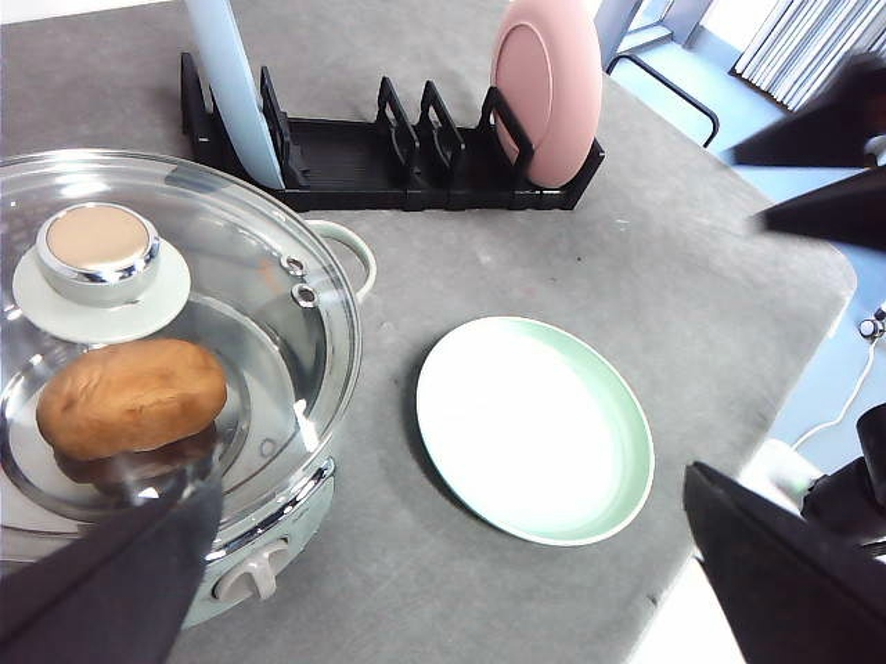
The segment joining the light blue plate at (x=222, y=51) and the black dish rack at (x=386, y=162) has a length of 9.8 inches.
